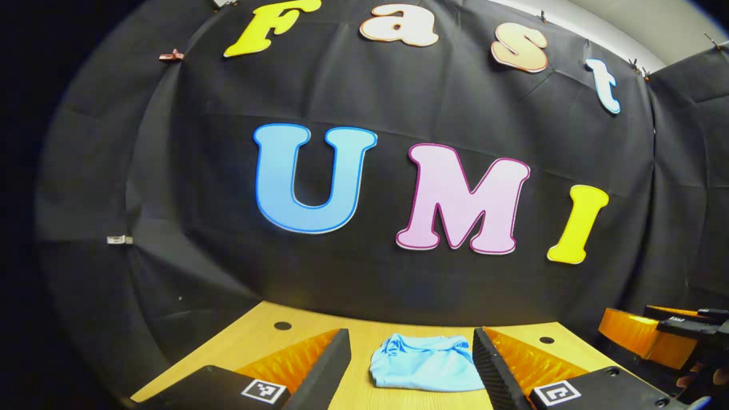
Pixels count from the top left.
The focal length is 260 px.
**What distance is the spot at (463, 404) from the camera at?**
13.3 inches.

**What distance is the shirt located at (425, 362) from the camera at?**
19.8 inches.

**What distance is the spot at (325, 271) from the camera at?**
27.8 inches.

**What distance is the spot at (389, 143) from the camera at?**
25.2 inches.

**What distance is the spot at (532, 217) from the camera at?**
24.6 inches.

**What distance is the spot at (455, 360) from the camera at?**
19.9 inches.

